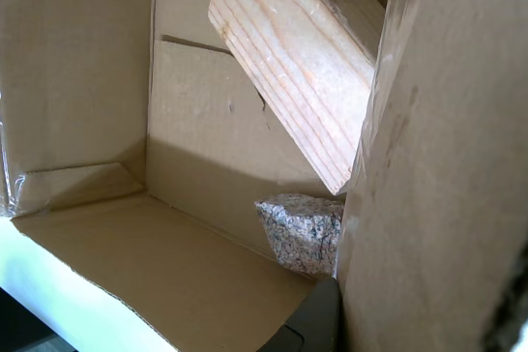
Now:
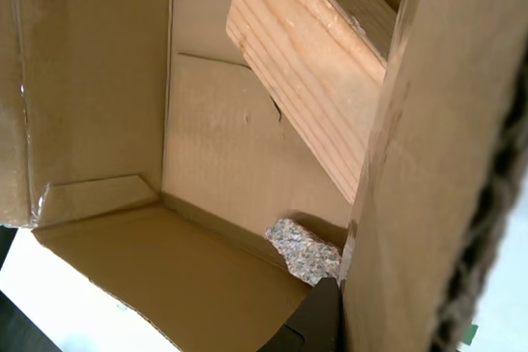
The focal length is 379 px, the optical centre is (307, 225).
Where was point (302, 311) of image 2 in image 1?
on the gripper
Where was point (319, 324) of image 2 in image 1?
on the gripper
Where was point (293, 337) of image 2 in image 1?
on the gripper
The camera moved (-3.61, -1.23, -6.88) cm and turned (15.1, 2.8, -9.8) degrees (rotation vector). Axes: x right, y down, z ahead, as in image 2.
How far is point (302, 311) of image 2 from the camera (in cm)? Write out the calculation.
Same point in image 1: it moves with the camera, so can't triangulate
Depth ≈ 8.2 cm
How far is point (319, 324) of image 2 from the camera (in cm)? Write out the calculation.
Same point in image 1: it moves with the camera, so can't triangulate
Depth ≈ 7.5 cm
